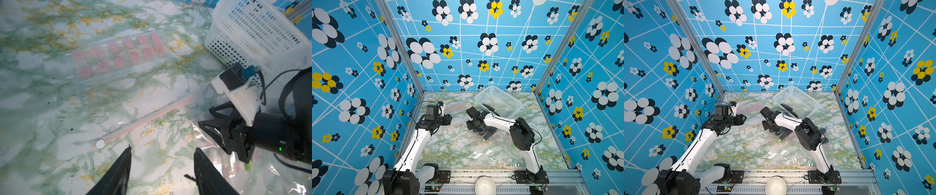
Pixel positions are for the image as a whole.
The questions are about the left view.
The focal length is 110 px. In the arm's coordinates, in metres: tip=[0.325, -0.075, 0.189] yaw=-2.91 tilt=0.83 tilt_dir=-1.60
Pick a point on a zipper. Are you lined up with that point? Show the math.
Zipper: pixel (143, 121)
Spot straight below the gripper: (140, 139)
Error right in the image ≈ 0.003 m
Error up in the image ≈ 0.039 m
Image right, in the arm's axes = (cos(yaw), sin(yaw)) = (cos(-2.91), sin(-2.91)) = (-0.973, -0.230)
Image up, in the arm's axes = (-sin(yaw), cos(yaw)) = (0.230, -0.973)
Move = error right * image right + error up * image up = 0.003 * (-0.973, -0.230) + 0.039 * (0.230, -0.973) = (0.006, -0.039) m
Goal = tip + move = (0.325, -0.075) + (0.006, -0.039) = (0.331, -0.114) m
Length of the move = sqrt(0.006^2 + (-0.039)^2) = 0.039 m
Lined up (within 0.02 m)? 0.039 >= 0.02, so no
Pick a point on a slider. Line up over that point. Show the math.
Slider: pixel (100, 144)
Spot straight below the gripper: (140, 139)
Error right in the image ≈ -0.087 m
Error up in the image ≈ -0.007 m
Image right, in the arm's axes = (cos(yaw), sin(yaw)) = (cos(-2.91), sin(-2.91)) = (-0.973, -0.230)
Image up, in the arm's axes = (-sin(yaw), cos(yaw)) = (0.230, -0.973)
Move = error right * image right + error up * image up = -0.087 * (-0.973, -0.230) + (-0.007) * (0.230, -0.973) = (0.083, 0.027) m
Goal = tip + move = (0.325, -0.075) + (0.083, 0.027) = (0.408, -0.048) m
Length of the move = sqrt(0.083^2 + 0.027^2) = 0.087 m
Lined up already (within 0.02 m)? 0.087 >= 0.02, so no
